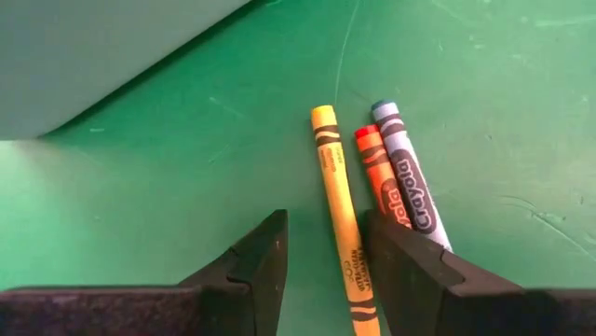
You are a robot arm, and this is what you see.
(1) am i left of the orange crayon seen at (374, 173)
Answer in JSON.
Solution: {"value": true}
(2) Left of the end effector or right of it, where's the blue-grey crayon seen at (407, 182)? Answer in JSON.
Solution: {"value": "right"}
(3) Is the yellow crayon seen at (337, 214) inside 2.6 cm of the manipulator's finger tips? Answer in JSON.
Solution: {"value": true}
